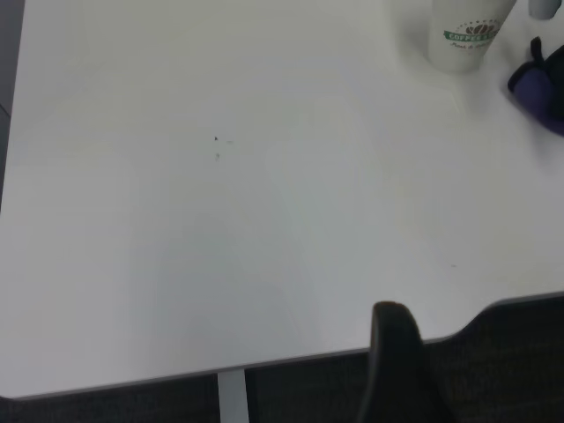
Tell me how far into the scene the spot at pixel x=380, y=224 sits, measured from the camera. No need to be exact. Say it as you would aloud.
Fifty-one centimetres.

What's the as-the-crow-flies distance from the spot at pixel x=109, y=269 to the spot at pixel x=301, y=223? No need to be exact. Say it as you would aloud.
Nineteen centimetres.

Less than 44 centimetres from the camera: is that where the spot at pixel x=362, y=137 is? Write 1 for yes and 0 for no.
0

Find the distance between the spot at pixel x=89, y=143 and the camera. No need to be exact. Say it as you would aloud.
Fifty-seven centimetres.

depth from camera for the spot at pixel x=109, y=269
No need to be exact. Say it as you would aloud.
Fifty-one centimetres.

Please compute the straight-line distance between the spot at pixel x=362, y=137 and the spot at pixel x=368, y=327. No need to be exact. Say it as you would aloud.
Twenty centimetres.

